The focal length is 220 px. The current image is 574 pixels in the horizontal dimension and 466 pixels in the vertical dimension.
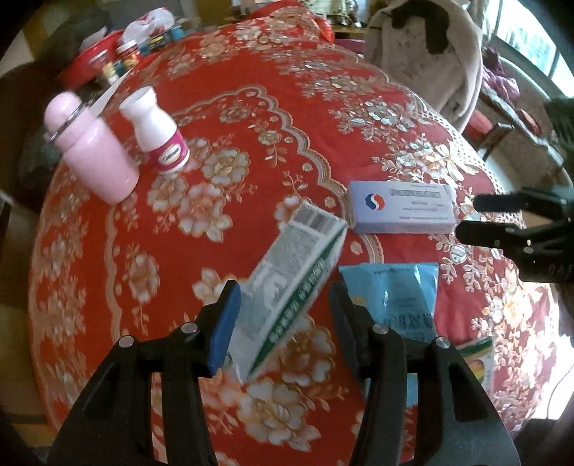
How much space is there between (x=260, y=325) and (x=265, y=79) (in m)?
0.395

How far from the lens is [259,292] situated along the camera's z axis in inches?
5.04

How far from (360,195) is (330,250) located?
77 mm

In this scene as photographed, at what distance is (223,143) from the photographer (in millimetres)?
254

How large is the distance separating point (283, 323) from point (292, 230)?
58 mm

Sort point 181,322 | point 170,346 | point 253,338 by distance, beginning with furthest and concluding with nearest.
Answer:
point 181,322, point 253,338, point 170,346

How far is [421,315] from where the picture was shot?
12.8 cm

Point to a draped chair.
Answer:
[430, 46]

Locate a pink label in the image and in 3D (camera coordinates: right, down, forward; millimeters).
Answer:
[170, 154], at (-129, -91, 216)

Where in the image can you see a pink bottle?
[94,150]

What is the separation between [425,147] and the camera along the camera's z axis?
0.233 m

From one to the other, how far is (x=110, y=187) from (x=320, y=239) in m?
0.255

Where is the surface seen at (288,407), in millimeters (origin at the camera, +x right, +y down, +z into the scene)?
(4, 134, 132)

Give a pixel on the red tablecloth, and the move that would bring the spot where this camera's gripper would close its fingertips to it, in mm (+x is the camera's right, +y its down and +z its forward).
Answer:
[222,118], offset (-88, -203, 151)

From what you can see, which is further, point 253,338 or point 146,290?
point 146,290

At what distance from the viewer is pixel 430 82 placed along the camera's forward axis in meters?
0.507

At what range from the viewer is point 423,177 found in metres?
0.213

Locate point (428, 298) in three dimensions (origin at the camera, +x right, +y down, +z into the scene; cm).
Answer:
(11.1, 5.0, 13.9)

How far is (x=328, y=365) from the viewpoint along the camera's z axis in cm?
14.5

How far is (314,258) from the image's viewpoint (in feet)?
0.428

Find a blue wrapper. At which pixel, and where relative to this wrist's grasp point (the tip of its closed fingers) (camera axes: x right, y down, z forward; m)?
(398, 298), offset (0.084, 0.011, 0.009)

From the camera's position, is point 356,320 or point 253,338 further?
point 253,338

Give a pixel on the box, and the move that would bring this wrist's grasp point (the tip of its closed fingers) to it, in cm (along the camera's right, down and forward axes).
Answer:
[402,212], offset (10.5, -5.4, 4.3)
